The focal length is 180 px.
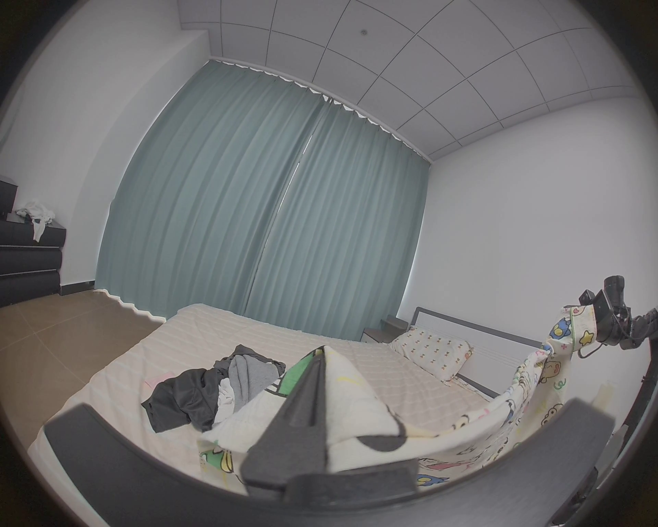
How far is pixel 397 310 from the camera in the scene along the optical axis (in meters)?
2.029

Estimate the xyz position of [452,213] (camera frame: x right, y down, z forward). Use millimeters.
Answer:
(1385, -551, 1683)

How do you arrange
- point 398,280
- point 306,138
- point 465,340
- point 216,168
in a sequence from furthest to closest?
1. point 398,280
2. point 306,138
3. point 216,168
4. point 465,340

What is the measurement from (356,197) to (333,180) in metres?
0.300

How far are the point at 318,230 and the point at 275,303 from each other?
2.577 ft

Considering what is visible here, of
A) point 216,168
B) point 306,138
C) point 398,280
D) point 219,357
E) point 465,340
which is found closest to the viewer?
point 219,357

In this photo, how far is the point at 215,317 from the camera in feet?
3.216

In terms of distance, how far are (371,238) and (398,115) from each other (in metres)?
1.561

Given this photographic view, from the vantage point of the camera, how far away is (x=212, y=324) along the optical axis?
0.875m

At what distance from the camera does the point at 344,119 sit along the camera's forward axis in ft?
5.649

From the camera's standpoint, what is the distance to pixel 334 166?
169.0cm

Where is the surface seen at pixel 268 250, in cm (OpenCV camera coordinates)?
(-51.9, -11.1, 151.0)

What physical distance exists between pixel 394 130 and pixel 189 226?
2.579 m

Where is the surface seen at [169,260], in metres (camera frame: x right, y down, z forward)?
(-1.373, -0.021, 1.223)

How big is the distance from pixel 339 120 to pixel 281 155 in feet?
2.835

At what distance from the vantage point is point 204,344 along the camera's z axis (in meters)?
0.662

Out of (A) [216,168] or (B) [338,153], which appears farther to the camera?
(B) [338,153]

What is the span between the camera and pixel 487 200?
4.242ft

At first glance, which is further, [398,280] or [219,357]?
[398,280]

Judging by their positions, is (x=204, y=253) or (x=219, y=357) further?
(x=204, y=253)

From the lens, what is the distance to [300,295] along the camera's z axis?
5.286ft

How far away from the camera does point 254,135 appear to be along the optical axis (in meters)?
1.410

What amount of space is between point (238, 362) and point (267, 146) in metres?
1.751
